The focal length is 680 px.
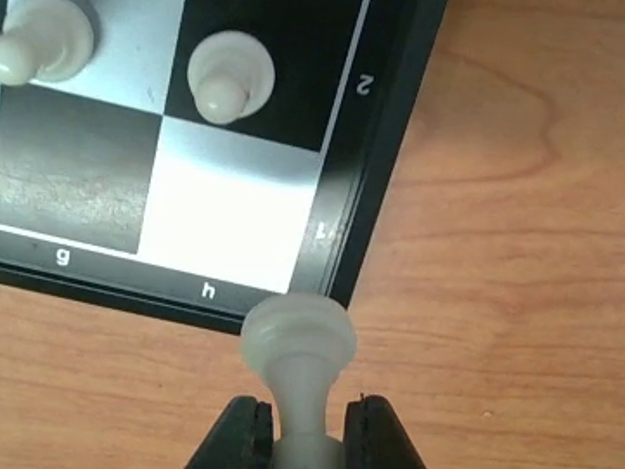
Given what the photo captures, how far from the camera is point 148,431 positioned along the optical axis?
0.185m

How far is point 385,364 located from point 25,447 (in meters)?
0.101

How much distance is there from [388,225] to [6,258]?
85 millimetres

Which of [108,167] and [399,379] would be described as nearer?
[108,167]

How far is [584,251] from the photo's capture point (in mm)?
162

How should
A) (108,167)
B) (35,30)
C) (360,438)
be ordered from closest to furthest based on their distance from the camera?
1. (360,438)
2. (35,30)
3. (108,167)

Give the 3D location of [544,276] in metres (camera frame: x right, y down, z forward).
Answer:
(0.056, 0.010, 0.165)

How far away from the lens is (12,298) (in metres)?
0.167

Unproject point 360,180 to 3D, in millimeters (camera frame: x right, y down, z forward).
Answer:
(10, -11, 137)

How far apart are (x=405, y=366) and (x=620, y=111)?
0.080 meters

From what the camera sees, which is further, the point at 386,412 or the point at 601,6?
the point at 601,6

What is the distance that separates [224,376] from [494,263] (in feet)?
0.242

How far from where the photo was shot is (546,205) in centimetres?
15.7

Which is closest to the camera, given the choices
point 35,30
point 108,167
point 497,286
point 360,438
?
point 360,438

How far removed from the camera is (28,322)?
17.0 centimetres

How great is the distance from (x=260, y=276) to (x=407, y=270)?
3.9 cm

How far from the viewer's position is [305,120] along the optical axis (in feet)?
0.430

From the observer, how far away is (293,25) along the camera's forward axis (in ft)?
0.404

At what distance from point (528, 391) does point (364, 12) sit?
0.364ft

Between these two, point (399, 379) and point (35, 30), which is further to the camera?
point (399, 379)

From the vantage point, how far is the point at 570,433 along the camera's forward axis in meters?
0.187

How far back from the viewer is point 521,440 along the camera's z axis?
18.7 centimetres

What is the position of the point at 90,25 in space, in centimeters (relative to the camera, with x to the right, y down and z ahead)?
(-4.1, -3.9, 12.2)
